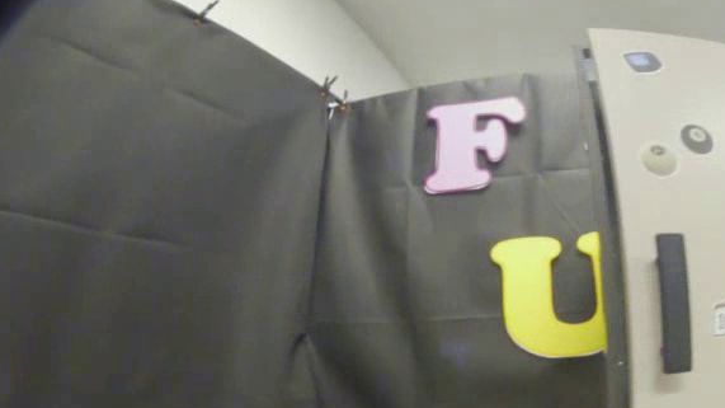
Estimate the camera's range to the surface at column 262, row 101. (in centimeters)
Maybe 120.0 cm.

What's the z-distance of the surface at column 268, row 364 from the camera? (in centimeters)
It's about 95.9 cm away.

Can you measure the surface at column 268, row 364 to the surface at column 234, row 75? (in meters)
Estimated: 0.886 m.

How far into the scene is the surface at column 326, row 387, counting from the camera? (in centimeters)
Its depth is about 103.6 cm.

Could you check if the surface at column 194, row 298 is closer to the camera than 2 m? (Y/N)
Y.

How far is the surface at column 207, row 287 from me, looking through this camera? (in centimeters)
It's 89.5 cm away.

